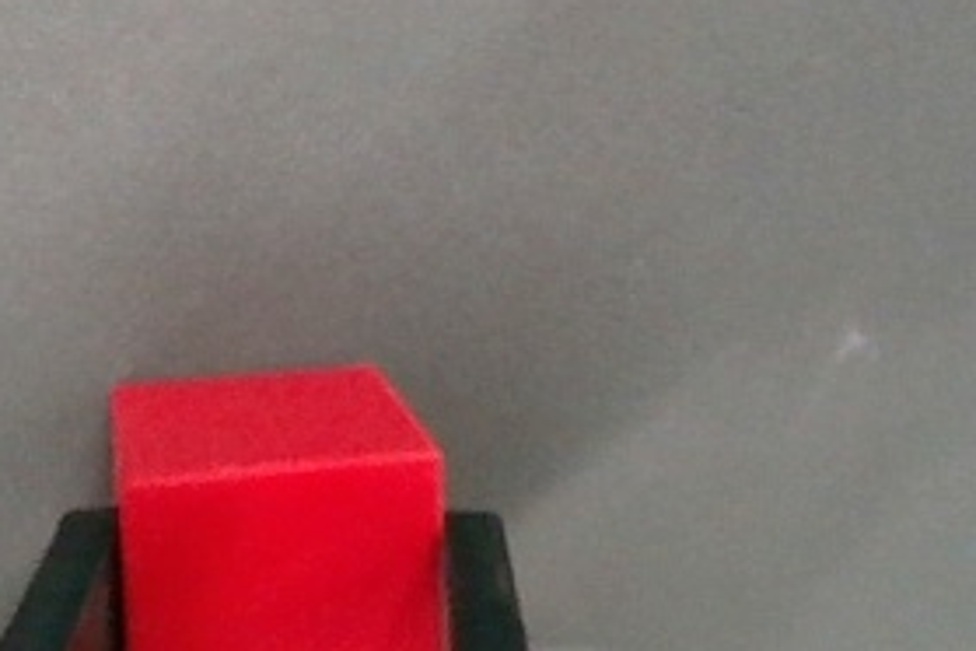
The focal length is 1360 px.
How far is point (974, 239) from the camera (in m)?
0.198
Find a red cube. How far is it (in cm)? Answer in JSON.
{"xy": [281, 495], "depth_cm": 14.6}
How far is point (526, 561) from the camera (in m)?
0.186
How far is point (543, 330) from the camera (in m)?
0.184
